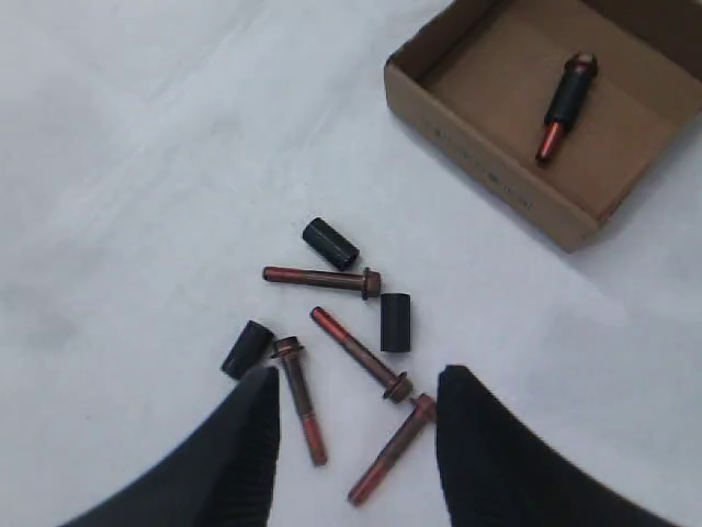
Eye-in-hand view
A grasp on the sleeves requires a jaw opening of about 0.02 m.
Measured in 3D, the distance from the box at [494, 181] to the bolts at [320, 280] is 0.12 m.
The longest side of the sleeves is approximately 0.03 m.
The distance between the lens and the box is 0.33 m.
